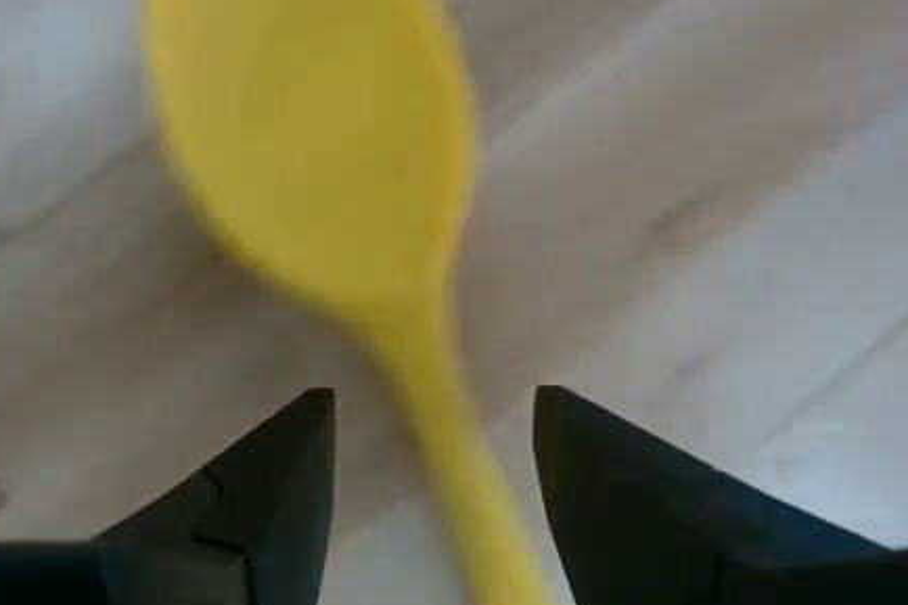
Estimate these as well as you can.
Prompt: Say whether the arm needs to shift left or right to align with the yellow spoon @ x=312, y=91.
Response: left

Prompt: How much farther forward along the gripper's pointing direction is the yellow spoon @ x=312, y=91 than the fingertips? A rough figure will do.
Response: about 1 centimeter

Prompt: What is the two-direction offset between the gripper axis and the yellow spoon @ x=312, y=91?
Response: left 2.0 cm / up 5.0 cm

